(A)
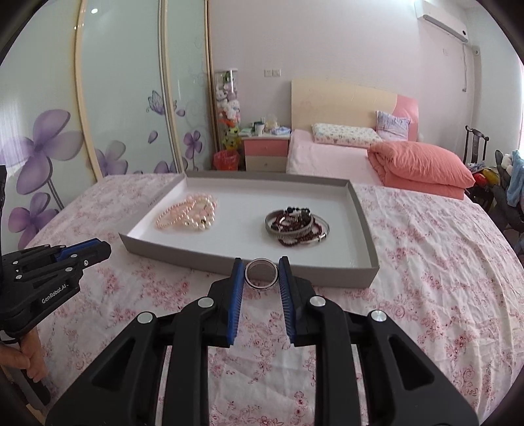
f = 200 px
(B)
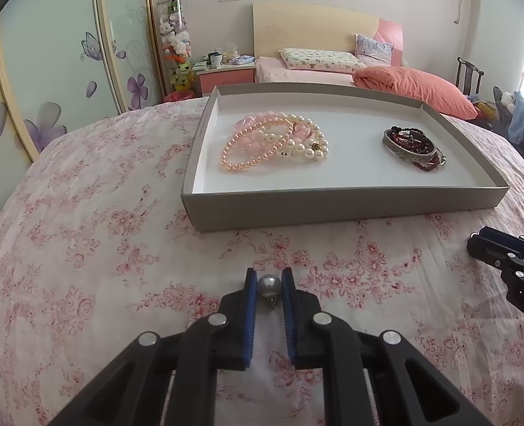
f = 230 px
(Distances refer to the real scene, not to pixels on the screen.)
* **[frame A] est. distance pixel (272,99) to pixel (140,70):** 1.42 m
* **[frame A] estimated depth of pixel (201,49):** 1.55 m
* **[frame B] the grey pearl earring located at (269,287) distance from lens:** 0.12 m
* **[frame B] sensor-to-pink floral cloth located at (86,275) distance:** 0.13 m
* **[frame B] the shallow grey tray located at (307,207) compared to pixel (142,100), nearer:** the shallow grey tray located at (307,207)
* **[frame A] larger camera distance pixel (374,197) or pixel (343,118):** pixel (343,118)
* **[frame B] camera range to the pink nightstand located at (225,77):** 1.58 m
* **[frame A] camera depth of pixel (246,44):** 1.62 m
